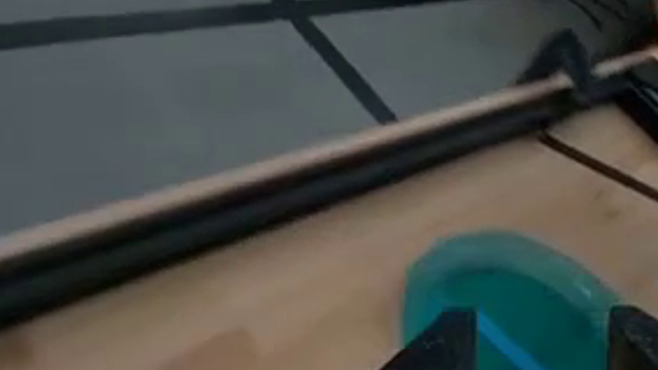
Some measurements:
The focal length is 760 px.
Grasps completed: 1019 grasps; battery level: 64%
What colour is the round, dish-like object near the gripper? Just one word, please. Teal
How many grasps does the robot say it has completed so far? 1019 grasps
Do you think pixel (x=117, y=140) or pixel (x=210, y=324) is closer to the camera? pixel (x=210, y=324)
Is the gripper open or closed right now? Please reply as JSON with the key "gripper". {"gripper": "open"}
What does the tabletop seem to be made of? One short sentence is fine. The tabletop seems to be made of wood.
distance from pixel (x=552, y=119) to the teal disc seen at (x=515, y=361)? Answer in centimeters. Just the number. 23
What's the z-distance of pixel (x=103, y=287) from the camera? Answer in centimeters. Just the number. 34
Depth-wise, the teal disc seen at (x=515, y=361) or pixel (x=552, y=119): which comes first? teal disc seen at (x=515, y=361)
